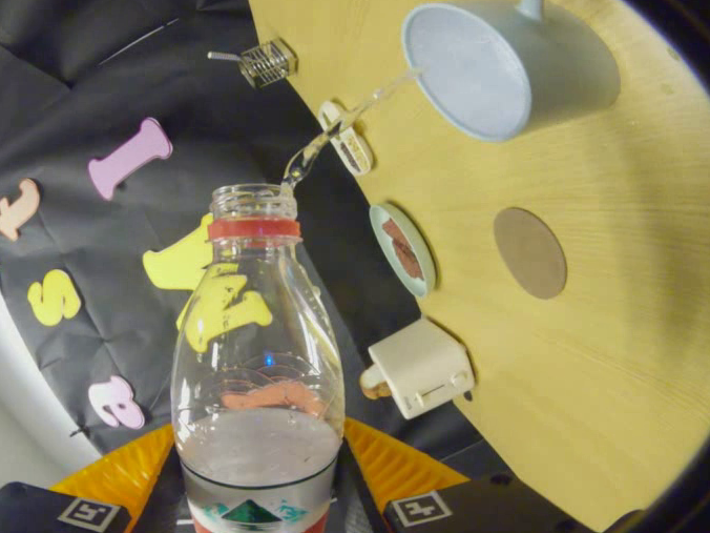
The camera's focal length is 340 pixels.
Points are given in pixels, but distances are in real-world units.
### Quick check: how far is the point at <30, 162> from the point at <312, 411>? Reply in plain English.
The distance is about 1.366 meters.

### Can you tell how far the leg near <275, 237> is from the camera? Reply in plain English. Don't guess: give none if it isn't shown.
none

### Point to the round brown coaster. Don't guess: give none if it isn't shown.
<529, 252>

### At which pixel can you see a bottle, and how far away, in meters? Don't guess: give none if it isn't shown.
<256, 386>, 0.088 meters

